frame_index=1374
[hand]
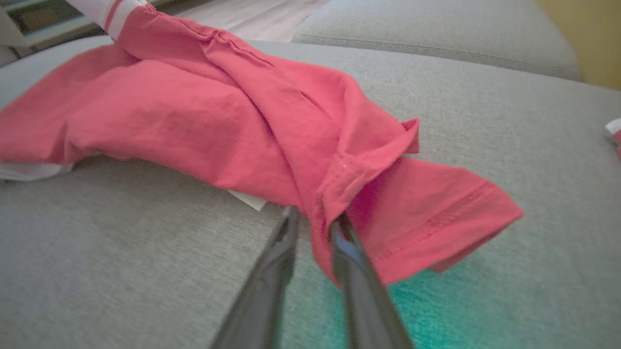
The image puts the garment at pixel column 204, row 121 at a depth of 0.124 m.
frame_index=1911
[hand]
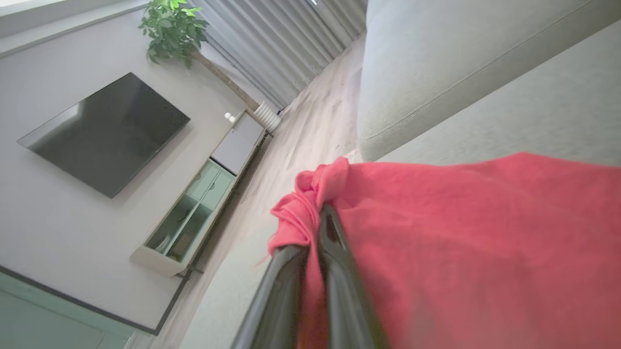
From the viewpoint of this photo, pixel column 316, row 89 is 2.885 m away.
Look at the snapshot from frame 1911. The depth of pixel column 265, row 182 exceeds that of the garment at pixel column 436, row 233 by 2.036 m.
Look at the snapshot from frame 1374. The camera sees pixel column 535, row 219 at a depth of 0.121 m.
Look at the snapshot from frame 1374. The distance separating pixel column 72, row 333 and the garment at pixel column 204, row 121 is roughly 0.113 m.
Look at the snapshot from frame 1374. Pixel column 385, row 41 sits 0.425 m from the camera.
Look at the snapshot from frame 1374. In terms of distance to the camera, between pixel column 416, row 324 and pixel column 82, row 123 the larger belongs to pixel column 82, row 123.
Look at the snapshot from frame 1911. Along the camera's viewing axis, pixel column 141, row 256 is 1.760 m out.
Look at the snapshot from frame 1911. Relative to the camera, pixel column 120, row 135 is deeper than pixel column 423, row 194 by 1.924 m.
